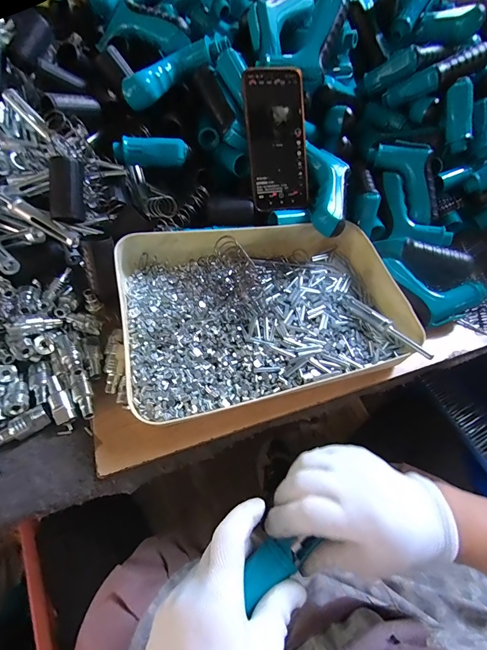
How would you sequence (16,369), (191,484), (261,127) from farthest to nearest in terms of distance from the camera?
(191,484), (261,127), (16,369)

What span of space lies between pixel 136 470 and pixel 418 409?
0.743 metres

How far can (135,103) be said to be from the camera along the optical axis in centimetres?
41.3

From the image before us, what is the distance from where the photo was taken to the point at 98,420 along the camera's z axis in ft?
1.091

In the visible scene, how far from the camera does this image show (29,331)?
1.136 ft

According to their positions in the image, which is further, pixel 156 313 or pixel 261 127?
pixel 261 127

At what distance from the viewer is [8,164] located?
0.372 metres

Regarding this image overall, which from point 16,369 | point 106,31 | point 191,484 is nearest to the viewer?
point 16,369

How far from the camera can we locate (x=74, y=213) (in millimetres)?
342

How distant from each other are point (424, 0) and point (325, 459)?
26.61 inches

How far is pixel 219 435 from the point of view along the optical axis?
1.096 ft

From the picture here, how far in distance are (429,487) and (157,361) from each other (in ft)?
0.872

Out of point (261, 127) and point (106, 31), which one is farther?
point (106, 31)

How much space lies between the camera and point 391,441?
0.853m

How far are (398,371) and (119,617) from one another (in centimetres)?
41.3

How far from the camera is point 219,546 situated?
0.739ft

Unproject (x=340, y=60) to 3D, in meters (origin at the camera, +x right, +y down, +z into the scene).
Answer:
(0.143, -0.391, 0.483)

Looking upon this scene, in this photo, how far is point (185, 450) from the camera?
32.6 cm

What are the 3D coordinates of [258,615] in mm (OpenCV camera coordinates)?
(10, 196, 220)

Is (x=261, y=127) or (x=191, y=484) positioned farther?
(x=191, y=484)

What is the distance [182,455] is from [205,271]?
0.720 ft

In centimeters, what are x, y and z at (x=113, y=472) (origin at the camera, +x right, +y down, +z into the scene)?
(-12.2, 13.8, 30.6)

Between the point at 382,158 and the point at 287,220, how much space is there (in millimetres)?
176
